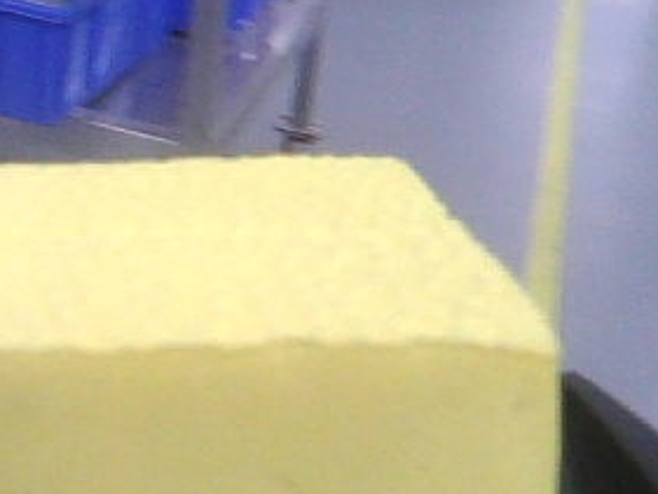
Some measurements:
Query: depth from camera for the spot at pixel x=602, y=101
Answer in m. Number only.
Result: 2.83
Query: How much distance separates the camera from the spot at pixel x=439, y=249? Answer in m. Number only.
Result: 0.09
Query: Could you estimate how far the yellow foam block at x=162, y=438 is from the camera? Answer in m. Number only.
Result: 0.08
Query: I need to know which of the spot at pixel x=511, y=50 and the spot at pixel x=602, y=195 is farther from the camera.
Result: spot at pixel x=511, y=50
